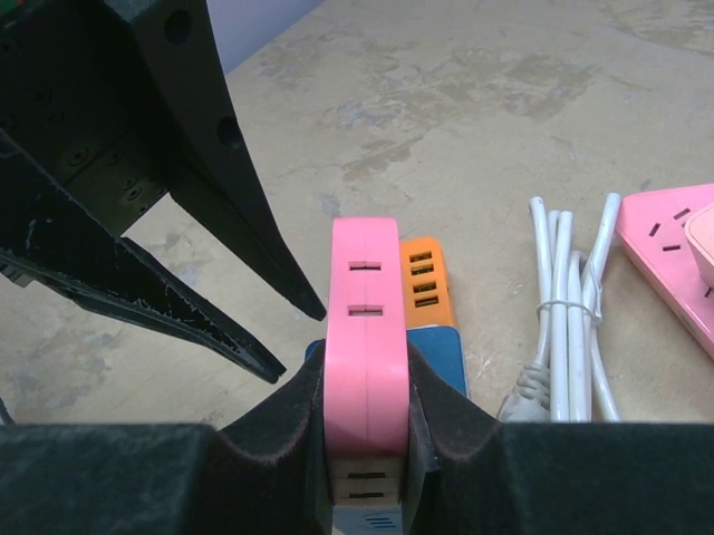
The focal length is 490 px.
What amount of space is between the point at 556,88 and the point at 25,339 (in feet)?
1.529

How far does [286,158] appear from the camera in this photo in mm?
434

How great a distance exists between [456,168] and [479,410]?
0.293 metres

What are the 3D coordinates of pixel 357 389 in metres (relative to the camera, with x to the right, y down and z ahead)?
(0.000, 0.023, 0.092)

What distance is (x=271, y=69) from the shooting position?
550 mm

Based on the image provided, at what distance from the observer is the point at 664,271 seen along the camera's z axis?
0.229 m

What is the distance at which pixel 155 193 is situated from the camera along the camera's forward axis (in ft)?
0.592

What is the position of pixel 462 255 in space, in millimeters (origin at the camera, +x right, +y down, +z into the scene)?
(68, -8, 308)

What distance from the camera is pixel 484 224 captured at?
1.047 feet

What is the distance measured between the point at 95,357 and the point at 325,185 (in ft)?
0.695

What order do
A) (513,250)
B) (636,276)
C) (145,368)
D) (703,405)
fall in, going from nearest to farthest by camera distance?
(703,405) → (636,276) → (513,250) → (145,368)

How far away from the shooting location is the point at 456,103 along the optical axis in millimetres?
412

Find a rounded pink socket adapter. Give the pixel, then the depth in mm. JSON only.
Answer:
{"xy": [367, 323], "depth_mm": 101}

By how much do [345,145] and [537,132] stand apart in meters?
0.157

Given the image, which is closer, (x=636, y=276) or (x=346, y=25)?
(x=636, y=276)

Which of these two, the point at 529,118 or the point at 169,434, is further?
the point at 529,118

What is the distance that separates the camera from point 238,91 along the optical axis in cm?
54.3

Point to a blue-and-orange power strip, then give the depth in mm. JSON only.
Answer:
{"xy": [436, 347], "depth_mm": 173}

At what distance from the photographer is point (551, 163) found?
335 mm
